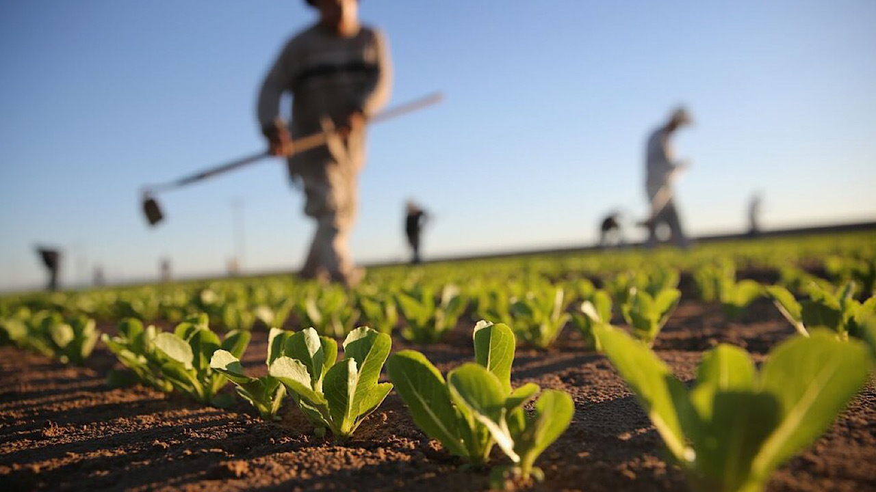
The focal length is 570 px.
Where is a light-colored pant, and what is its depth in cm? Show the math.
Location: (330, 220)
Edges: (329, 277), (332, 162)
Span in pixels = sqrt((332 - 329)^2 + (277 - 162)^2) = 115 px
Physical span ≈ 76.0 cm
Distance = focal length * physical span / span in pixels = 570 * 76.0 / 115 = 376.7 cm
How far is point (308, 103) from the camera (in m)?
3.940
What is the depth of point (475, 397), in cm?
86.6
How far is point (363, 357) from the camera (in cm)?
100.4
